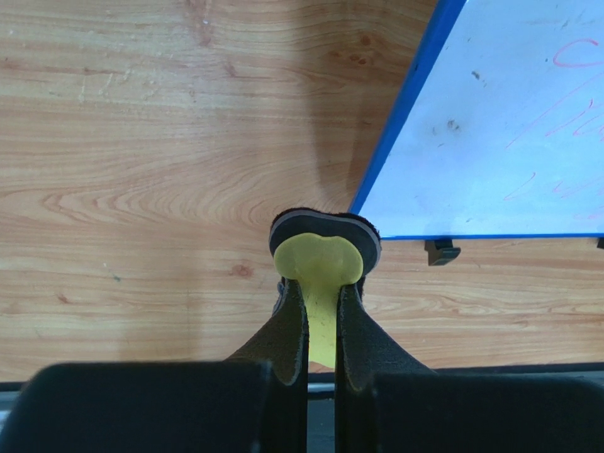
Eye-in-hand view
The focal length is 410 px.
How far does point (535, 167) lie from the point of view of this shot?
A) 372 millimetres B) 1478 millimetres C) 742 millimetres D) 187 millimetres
D) 187 millimetres
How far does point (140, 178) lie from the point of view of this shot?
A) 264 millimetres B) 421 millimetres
A) 264 millimetres
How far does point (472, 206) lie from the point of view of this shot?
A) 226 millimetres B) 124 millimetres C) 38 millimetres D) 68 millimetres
A) 226 millimetres
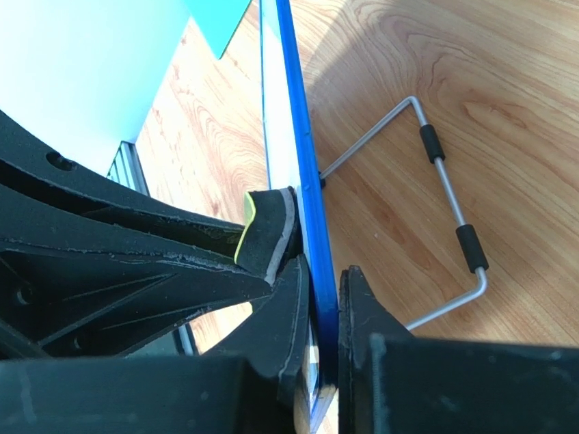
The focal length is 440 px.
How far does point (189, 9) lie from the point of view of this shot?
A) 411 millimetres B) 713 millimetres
B) 713 millimetres
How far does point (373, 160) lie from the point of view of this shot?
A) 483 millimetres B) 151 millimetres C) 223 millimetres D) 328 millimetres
D) 328 millimetres
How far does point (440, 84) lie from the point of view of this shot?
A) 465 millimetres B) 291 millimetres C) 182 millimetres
B) 291 millimetres
